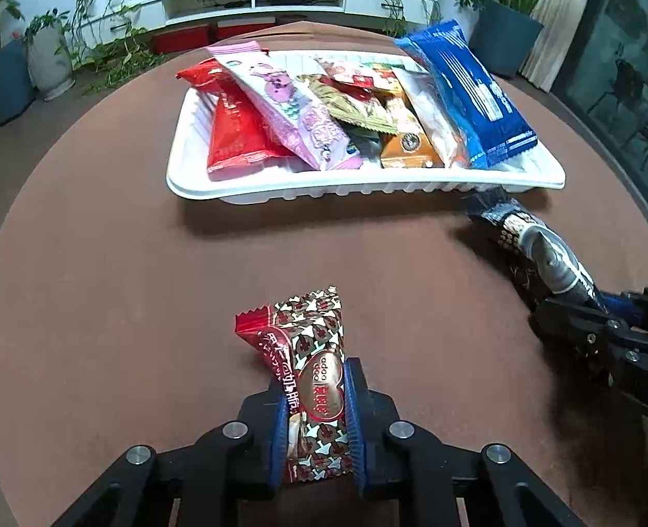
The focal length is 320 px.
In camera coordinates, the tray near 353,178 has a depth of 18 centimetres.
The camera depth at the blue pack near 469,91 is 20 centimetres.
The range offset of the round brown table near 120,277 beyond the small red-and-white patterned snack packet near 308,364 is 4 centimetres.
